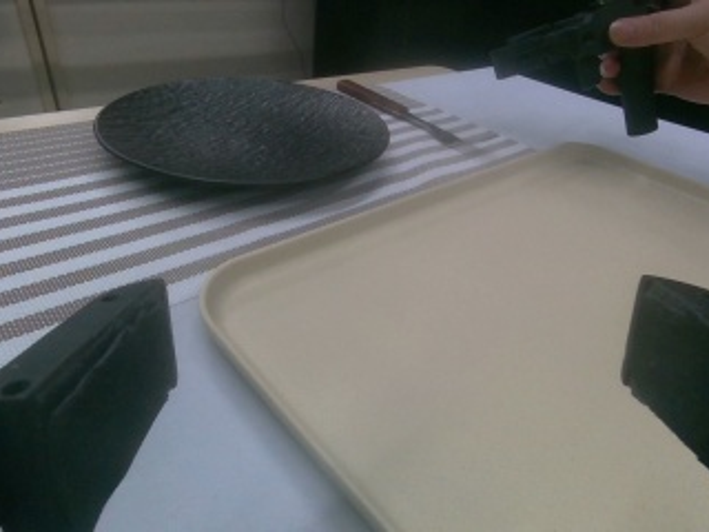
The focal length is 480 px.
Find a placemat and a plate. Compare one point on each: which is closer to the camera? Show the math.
Placemat: pixel (32, 224), depth ≈ 26.0 cm
Plate: pixel (218, 129), depth ≈ 37.7 cm
Compare the depths: 26.0 < 37.7
Answer: placemat
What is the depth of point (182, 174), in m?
0.283
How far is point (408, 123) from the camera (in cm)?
45.6
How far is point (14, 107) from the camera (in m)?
1.248
